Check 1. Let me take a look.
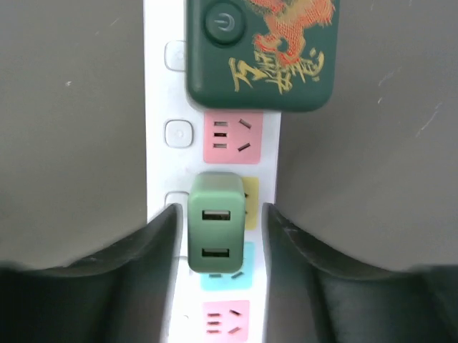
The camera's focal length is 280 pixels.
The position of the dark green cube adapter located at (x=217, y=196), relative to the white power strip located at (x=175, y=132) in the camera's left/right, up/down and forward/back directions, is 2.5 cm to the right, 3.3 cm down and 3.7 cm back.
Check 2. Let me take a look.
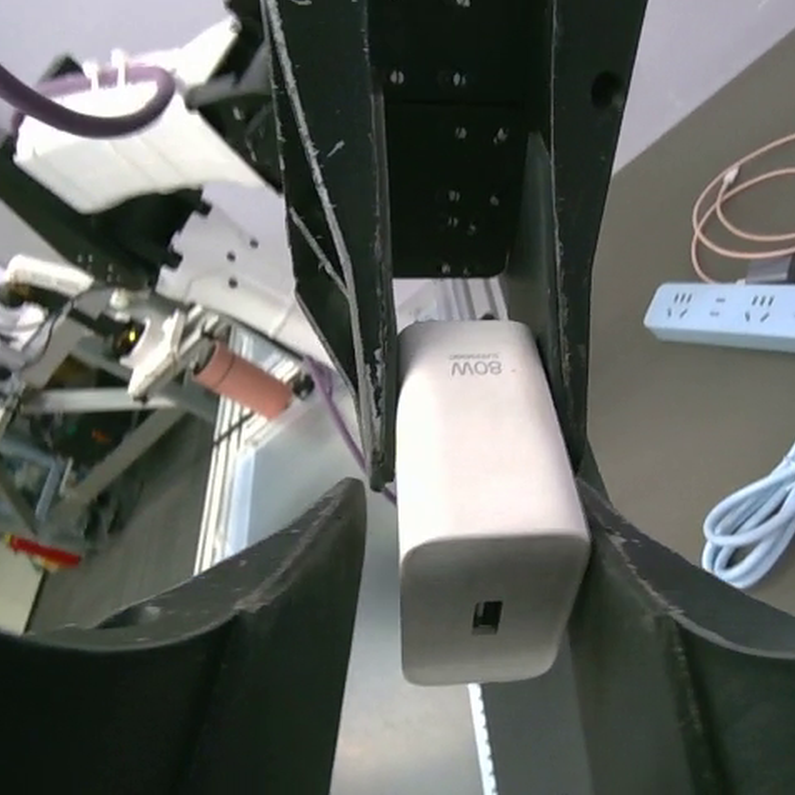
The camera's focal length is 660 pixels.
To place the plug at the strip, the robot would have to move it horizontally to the right in the image.
